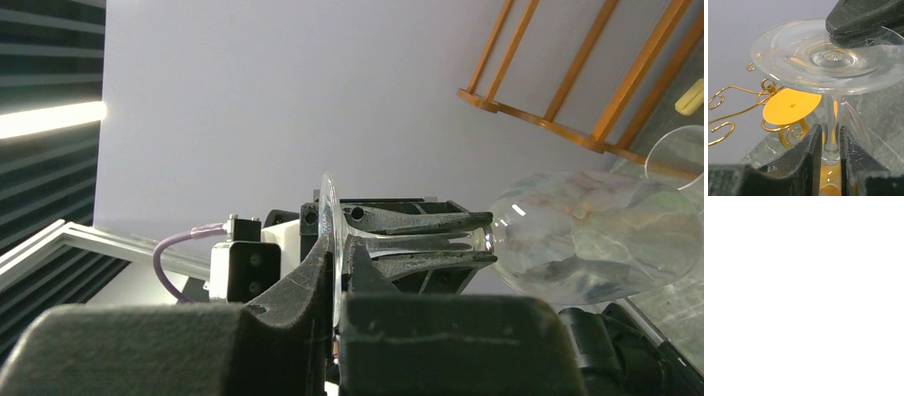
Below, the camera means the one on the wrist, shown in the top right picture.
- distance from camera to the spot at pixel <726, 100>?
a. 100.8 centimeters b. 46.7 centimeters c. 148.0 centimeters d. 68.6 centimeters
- d
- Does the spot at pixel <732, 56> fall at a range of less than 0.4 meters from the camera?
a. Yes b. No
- b
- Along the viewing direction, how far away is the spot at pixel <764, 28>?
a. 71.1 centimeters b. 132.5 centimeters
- a
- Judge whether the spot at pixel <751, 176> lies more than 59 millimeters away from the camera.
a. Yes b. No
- b
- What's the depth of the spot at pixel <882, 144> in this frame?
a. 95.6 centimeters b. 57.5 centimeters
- b
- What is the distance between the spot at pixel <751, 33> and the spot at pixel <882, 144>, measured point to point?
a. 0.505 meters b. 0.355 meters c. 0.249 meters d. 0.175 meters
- a
